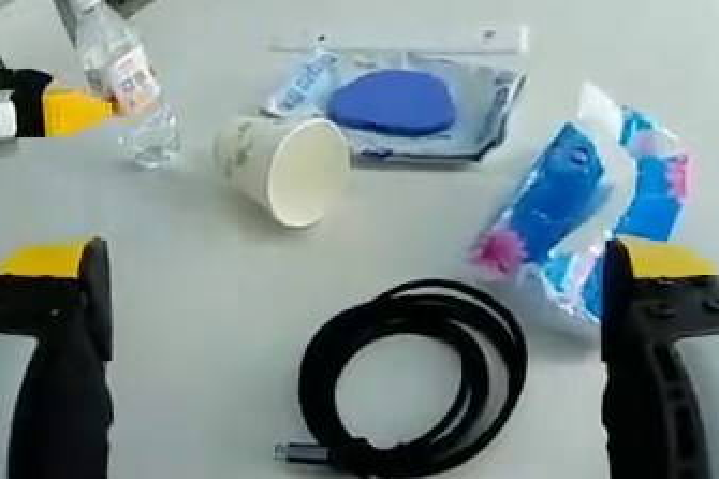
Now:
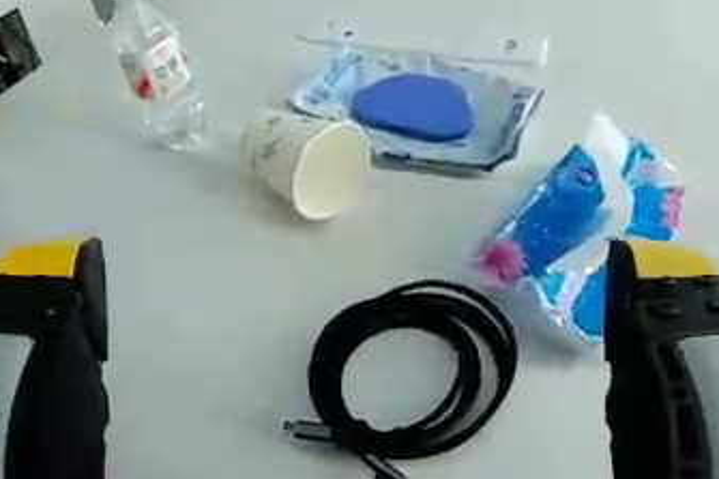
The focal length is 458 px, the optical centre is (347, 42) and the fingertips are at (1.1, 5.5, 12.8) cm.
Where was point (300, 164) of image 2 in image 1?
[273, 166]
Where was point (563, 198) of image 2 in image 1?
[558, 181]
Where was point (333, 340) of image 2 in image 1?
[323, 353]
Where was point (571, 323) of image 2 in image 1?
[583, 310]
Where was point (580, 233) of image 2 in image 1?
[581, 213]
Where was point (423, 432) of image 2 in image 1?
[430, 446]
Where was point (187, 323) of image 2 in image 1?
[169, 345]
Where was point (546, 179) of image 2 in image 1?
[538, 163]
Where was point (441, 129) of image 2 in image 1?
[422, 123]
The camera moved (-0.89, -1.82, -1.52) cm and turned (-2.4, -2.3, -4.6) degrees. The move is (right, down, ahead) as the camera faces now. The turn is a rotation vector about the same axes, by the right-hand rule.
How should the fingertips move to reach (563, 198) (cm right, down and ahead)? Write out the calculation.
In image 1: (558, 181)
Lens distortion: too large to triangulate
Depth ≈ 27.1 cm
Right of the camera ≈ 14.5 cm
Down from the camera ≈ 10.5 cm
Offset = (right, down, depth) - fingertips = (14.5, 10.5, 27.1) - (1.1, 5.5, 12.8) = (13.4, 5.0, 14.3) cm
Between the fingers? no
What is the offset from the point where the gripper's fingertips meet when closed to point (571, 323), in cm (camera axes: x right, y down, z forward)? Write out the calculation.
In image 1: (583, 310)
Lens distortion: too large to triangulate
Depth ≈ 18.6 cm
Right of the camera ≈ 11.8 cm
Down from the camera ≈ 14.8 cm
Offset = (right, down, depth) - fingertips = (11.8, 14.8, 18.6) - (1.1, 5.5, 12.8) = (10.7, 9.3, 5.8) cm
Between the fingers? no
